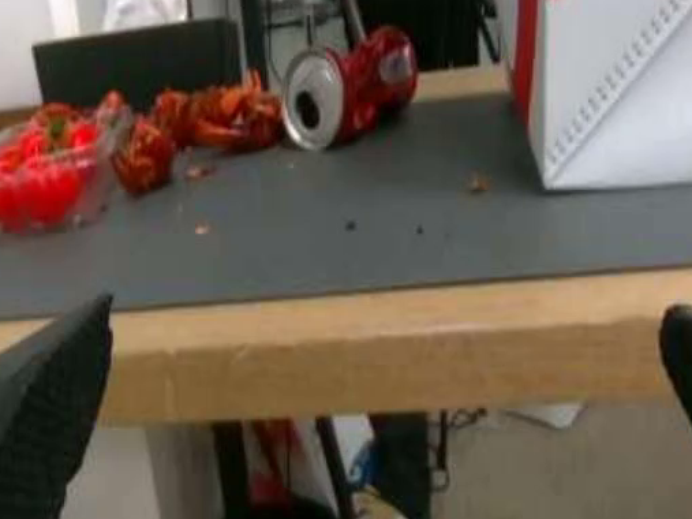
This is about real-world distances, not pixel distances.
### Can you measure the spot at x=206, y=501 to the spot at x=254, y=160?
89.7cm

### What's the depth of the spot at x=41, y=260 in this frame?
34.3cm

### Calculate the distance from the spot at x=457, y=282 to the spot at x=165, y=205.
22.6cm

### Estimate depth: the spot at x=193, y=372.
23.1cm

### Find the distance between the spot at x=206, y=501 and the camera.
126.3cm

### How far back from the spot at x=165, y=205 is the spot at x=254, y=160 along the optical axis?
8.3cm

